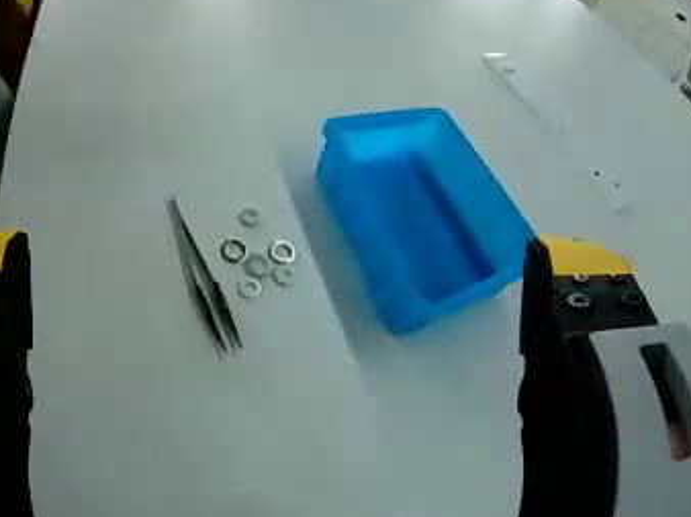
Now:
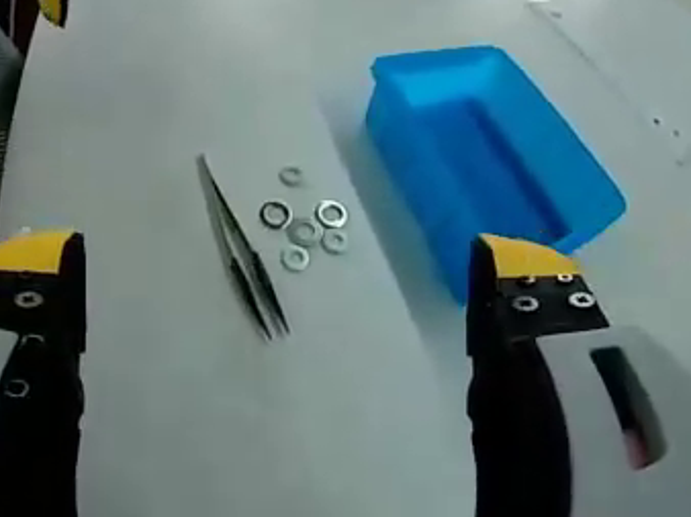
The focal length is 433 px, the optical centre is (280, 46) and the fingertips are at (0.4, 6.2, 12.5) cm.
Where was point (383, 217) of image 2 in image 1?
[327, 257]
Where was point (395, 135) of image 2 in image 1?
[342, 187]
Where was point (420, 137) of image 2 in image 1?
[363, 190]
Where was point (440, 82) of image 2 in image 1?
[386, 140]
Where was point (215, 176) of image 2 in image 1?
[184, 217]
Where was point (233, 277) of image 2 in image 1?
[196, 301]
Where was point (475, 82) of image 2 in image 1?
[418, 140]
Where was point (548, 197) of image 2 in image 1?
[478, 246]
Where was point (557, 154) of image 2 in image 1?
[486, 209]
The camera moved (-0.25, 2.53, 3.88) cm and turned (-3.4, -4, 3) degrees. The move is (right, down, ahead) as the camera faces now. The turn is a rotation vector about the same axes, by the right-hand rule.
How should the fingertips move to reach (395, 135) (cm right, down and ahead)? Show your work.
Same point in image 1: (342, 187)
Lens distortion: too large to triangulate
Depth by eye ≈ 26.2 cm
Right of the camera ≈ 7.2 cm
Down from the camera ≈ 5.7 cm
Offset = (right, down, depth) − fingertips = (7.2, 5.7, 26.2) − (0.4, 6.2, 12.5) = (6.8, -0.5, 13.7) cm
Between the fingers? no
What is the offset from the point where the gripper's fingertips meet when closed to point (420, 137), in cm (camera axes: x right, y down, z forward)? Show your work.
Same point in image 1: (363, 190)
Lens distortion: too large to triangulate
Depth by eye ≈ 23.5 cm
Right of the camera ≈ 8.0 cm
Down from the camera ≈ 5.3 cm
Offset = (right, down, depth) − fingertips = (8.0, 5.3, 23.5) − (0.4, 6.2, 12.5) = (7.6, -0.9, 11.0) cm
Between the fingers? no
